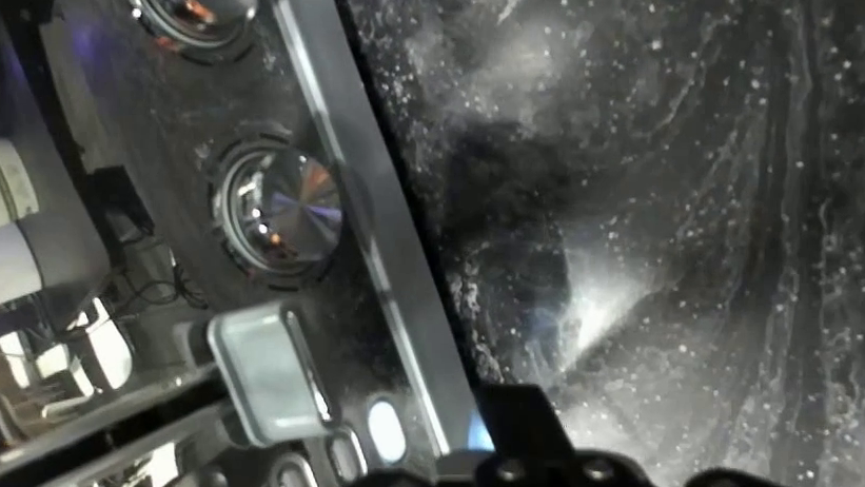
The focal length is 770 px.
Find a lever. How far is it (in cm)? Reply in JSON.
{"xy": [269, 371], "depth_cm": 16.5}
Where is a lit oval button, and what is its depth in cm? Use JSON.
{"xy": [387, 431], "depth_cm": 20.7}
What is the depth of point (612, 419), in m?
0.21
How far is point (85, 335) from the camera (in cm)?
16.7
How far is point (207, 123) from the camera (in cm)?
18.5
